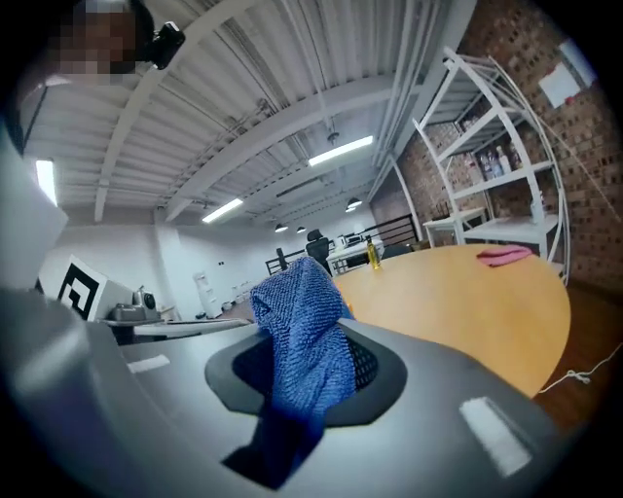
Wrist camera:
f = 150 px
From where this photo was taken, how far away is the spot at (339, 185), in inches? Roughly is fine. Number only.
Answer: 191
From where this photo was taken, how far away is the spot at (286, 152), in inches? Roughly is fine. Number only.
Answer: 107
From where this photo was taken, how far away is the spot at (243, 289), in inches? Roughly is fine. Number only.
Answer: 181
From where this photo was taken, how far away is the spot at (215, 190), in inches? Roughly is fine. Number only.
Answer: 120
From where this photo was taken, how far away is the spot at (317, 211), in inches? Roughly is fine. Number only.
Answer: 216
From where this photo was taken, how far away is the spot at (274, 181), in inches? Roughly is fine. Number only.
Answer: 148
